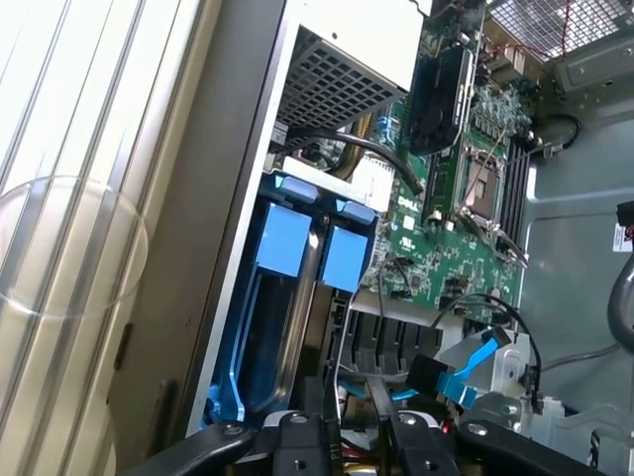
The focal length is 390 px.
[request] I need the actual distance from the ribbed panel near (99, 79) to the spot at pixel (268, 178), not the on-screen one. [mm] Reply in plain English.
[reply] Going straight from the ribbed panel near (99, 79) to the spot at pixel (268, 178) covers 195 millimetres.
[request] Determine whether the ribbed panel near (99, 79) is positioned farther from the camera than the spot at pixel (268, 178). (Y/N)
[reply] Y
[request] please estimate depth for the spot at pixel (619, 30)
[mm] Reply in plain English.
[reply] From the viewpoint of this photo, the spot at pixel (619, 30) is 379 millimetres away.
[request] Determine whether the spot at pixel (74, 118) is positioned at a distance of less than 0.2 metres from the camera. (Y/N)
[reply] N
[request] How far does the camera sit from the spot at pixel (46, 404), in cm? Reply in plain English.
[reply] The distance from the camera to the spot at pixel (46, 404) is 24.7 centimetres.
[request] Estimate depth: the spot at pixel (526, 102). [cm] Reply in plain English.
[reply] The distance between the lens and the spot at pixel (526, 102) is 49.7 centimetres.
